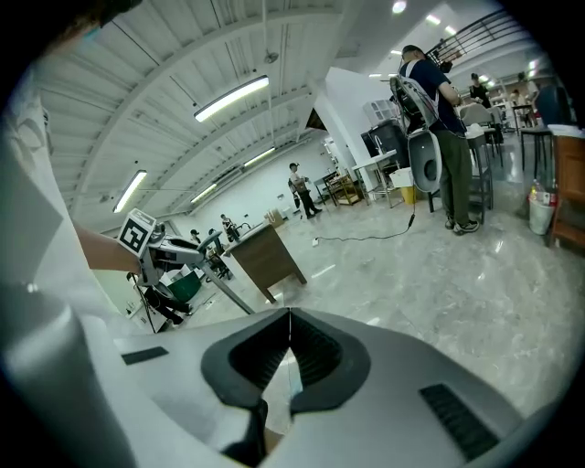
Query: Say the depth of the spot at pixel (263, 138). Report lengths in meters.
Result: around 3.516 m
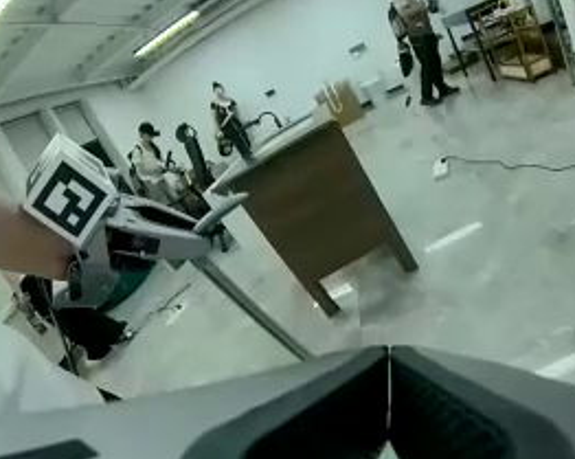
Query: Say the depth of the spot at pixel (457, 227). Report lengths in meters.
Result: around 1.385 m
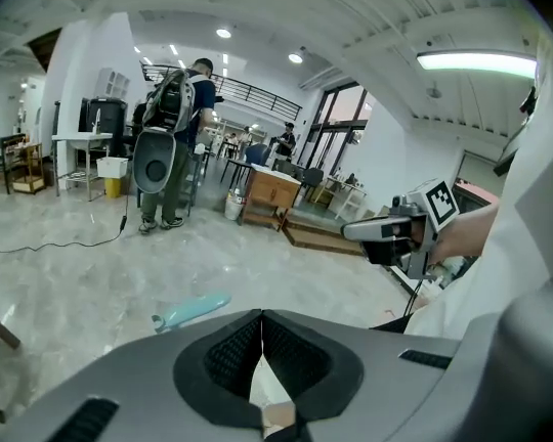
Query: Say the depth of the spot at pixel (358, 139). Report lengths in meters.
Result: around 3.942 m
